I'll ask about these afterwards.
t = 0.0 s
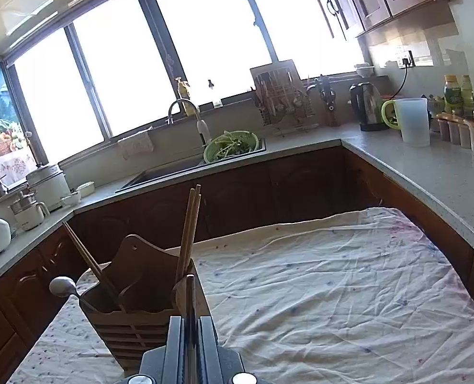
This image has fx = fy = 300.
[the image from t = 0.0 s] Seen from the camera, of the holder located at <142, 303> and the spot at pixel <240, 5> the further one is the spot at pixel <240, 5>.
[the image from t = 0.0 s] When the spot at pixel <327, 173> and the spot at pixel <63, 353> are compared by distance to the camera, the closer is the spot at pixel <63, 353>.
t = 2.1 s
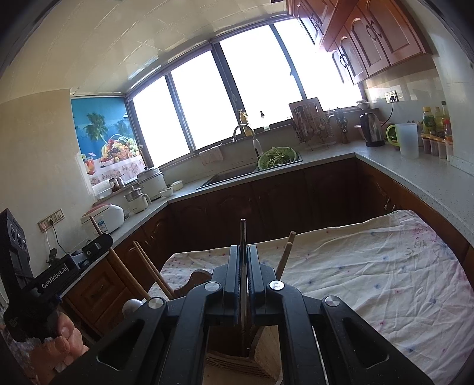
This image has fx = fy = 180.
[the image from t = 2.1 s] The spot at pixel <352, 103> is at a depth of 1.33 metres.
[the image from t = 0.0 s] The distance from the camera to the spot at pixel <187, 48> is 1.85 metres.
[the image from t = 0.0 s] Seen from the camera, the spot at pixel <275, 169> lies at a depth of 1.32 metres.
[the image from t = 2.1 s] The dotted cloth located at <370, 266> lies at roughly 0.29 metres from the camera.
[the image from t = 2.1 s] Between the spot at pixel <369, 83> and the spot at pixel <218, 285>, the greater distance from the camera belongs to the spot at pixel <369, 83>.
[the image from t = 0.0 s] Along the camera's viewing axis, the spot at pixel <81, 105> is 2.00 metres out.
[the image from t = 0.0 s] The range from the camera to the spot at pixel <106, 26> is 1.82 metres.
